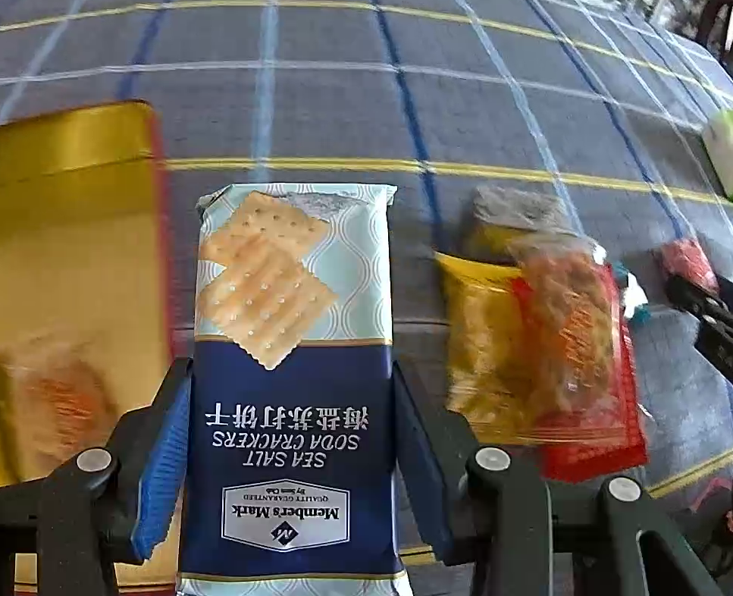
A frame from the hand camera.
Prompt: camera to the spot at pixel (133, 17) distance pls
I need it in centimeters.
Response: Close to 33 centimeters.

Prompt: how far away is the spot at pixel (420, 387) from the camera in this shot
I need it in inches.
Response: 4 inches or so.

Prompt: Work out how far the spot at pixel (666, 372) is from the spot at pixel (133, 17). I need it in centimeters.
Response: 51 centimeters or so.

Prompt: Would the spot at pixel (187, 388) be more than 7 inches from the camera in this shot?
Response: no

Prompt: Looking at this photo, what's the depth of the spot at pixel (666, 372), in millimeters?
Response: Close to 247 millimeters.

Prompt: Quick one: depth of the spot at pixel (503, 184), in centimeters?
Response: About 29 centimeters from the camera.

